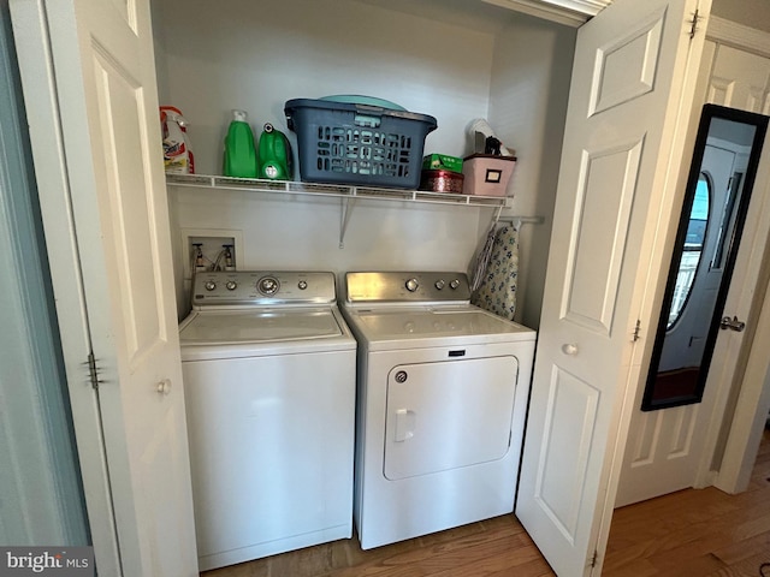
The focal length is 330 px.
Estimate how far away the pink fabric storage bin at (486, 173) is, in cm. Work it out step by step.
Opposite edges: (463, 163), (517, 163)
Physical span ≈ 29.7 cm
Span in pixels = 517 − 463 = 54 px
Depth = focal length × physical span ÷ span in pixels = 330 × 29.7 ÷ 54 = 181.5 cm
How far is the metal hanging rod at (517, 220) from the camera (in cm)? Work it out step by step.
Opposite edges: (497, 220), (544, 220)
Physical span ≈ 26.1 cm
Span in pixels = 544 − 497 = 47 px
Depth = focal length × physical span ÷ span in pixels = 330 × 26.1 ÷ 47 = 183.3 cm
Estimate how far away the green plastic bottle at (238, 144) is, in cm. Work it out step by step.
Opposite edges: (240, 110), (240, 178)
Physical span ≈ 31.9 cm
Span in pixels = 178 − 110 = 68 px
Depth = focal length × physical span ÷ span in pixels = 330 × 31.9 ÷ 68 = 154.8 cm
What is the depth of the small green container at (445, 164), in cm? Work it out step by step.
Opposite edges: (423, 161), (462, 164)
Physical span ≈ 21.7 cm
Span in pixels = √((462 − 423)² + (164 − 161)²) = 39 px
Depth = focal length × physical span ÷ span in pixels = 330 × 21.7 ÷ 39 = 183.6 cm
